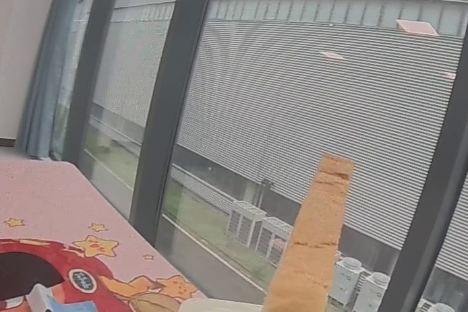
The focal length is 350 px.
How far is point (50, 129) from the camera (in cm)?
328.7
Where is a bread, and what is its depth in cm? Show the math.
Location: (303, 273)
Edge pixels: (279, 264), (331, 282)
Size in the image = √((331 − 279)² + (282 − 264)²) = 55 px
Actual size ≈ 1.3 cm
Depth = focal length × actual size ÷ size in the image = 350 × 1.3 ÷ 55 = 8.3 cm
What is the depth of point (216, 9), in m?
1.782
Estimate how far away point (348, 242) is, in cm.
117.7
